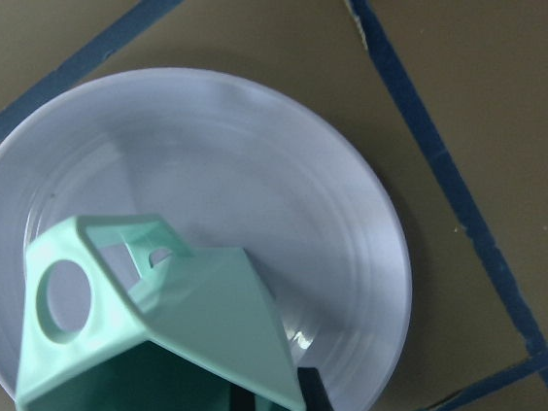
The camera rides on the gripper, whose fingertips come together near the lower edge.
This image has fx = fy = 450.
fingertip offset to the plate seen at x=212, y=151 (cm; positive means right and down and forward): -2.5, -9.0, +4.9
